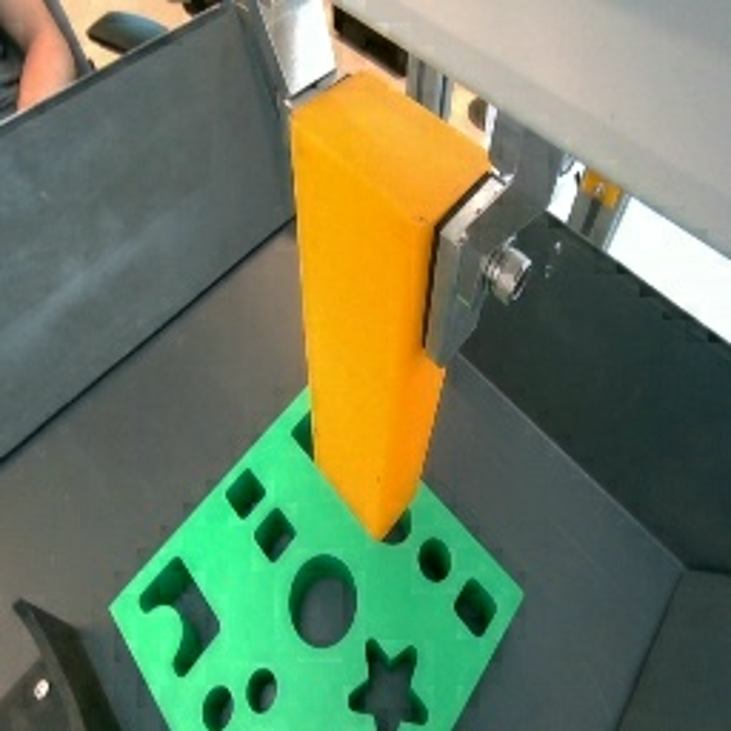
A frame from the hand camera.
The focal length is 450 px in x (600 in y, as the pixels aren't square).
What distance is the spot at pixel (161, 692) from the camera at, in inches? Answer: 12.4 in
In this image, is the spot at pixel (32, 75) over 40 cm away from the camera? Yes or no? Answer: yes
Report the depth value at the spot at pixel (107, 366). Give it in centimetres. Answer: 49.9 cm
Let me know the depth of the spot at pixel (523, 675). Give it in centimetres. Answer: 36.1 cm
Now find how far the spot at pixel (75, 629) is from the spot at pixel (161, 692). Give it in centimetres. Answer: 12.1 cm
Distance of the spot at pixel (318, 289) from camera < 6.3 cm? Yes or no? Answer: no
